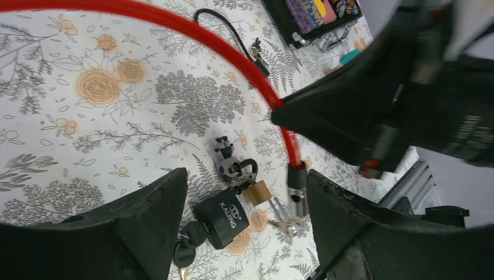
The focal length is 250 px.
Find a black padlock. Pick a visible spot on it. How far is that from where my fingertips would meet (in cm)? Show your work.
Where the fingertips would meet: pixel (244, 174), depth ≈ 14.9 cm
Black padlock: pixel (218, 212), depth ≈ 28.5 cm
Ahead = object depth - fingertip depth = 28.5 - 14.9 = 13.6 cm
Right of the fingertips ≈ -3.1 cm
Down from the fingertips ≈ 6.1 cm
Distance = sqrt(ahead^2 + right^2 + down^2) = sqrt(13.6^2 + (-3.1)^2 + 6.1^2) = 15.2 cm
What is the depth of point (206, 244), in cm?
29.6
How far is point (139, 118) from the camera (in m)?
0.28
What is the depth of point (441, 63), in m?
0.12
